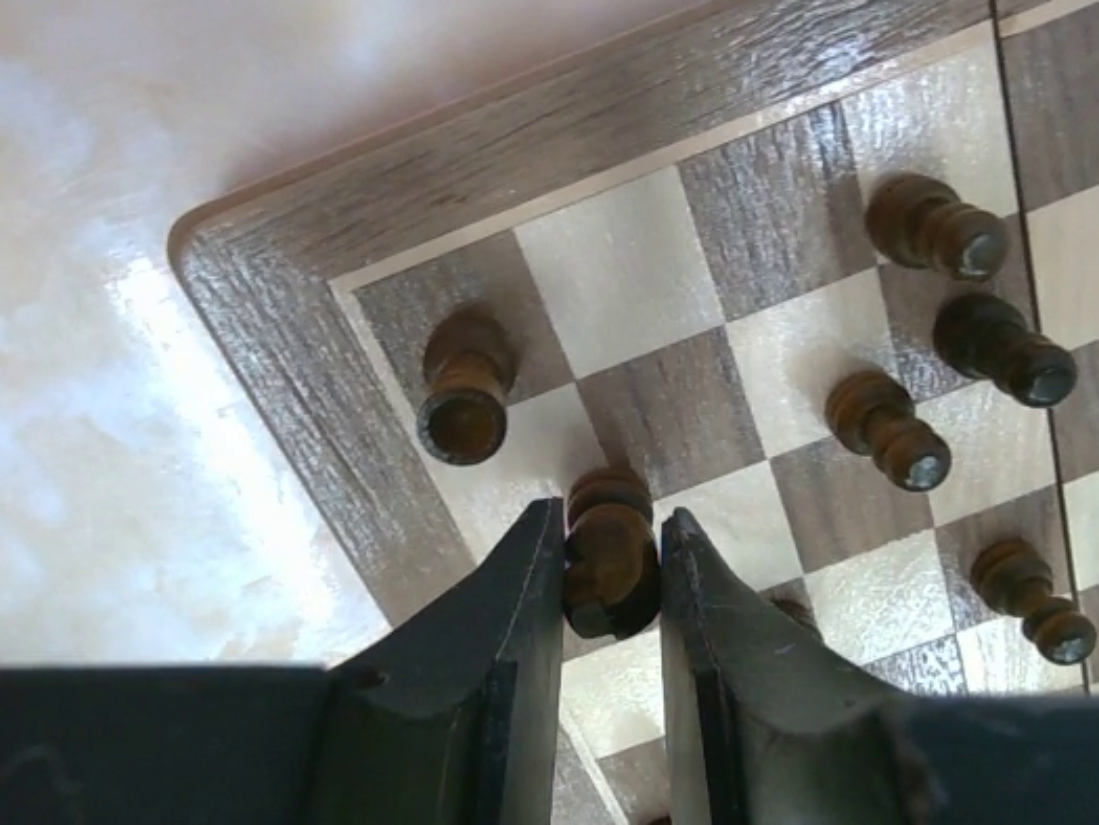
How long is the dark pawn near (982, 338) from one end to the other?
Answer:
2.8 cm.
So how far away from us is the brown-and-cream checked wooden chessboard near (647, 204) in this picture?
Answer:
14.1 cm.
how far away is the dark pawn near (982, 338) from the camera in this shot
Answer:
14.4 cm.
